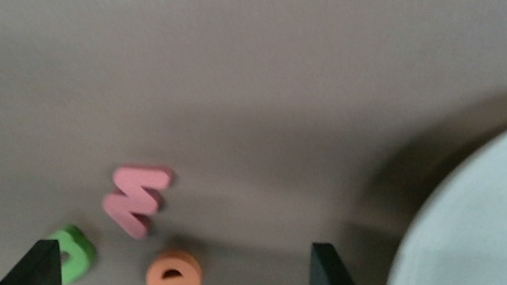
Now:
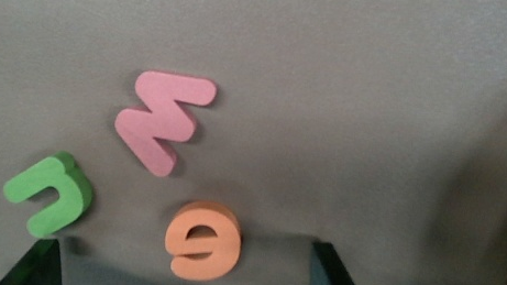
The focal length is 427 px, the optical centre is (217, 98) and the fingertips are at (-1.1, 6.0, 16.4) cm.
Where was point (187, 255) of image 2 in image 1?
out of view
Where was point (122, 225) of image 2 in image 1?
[116, 273]
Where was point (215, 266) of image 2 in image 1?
out of view
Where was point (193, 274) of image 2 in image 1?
out of view
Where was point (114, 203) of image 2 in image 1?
[108, 260]
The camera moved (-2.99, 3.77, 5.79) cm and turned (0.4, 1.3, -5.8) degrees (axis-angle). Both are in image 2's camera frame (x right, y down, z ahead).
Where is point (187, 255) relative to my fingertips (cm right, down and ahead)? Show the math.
In image 1: out of view, so can't triangulate
Depth by eye ≈ 14.7 cm
Right of the camera = (x − centre x) × depth / focal length = (187 − 217) × 14.7 / 427 = -1.0 cm
Down from the camera = (y − centre y) × depth / focal length = (255 − 98) × 14.7 / 427 = 5.4 cm
Offset = (right, down, depth) − fingertips = (-1.0, 5.4, 14.7) − (-1.1, 6.0, 16.4) = (0.1, -0.6, -1.7) cm
Between the fingers? yes
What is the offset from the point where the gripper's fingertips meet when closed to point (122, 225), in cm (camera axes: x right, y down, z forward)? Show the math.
In image 1: (116, 273)
Lens distortion: small
Without the rotation = (116, 273) rotated by (-0.4, -1.3, 5.8) degrees = (88, 266)
Disparity in y = 266 − 225 = 41 px
Pixels from centre = 266 − 98 = 168 px
Depth = (focal length × move down − pixels from centre × move ahead) / disparity = (427 × 3.77 − 168 × 5.79) / 41 = (1609.79 − 972.72) / 41 = 637.07 / 41 = 15.5 cm
Right of the camera = (x − centre x) × depth / focal length = (122 − 217) × 15.5 / 427 = -3.4 cm
Down from the camera = (y − centre y) × depth / focal length = (225 − 98) × 15.5 / 427 = 4.6 cm
Offset = (right, down, depth) − fingertips = (-3.4, 4.6, 15.5) − (-1.1, 6.0, 16.4) = (-2.3, -1.4, -0.9) cm
Between the fingers? maybe
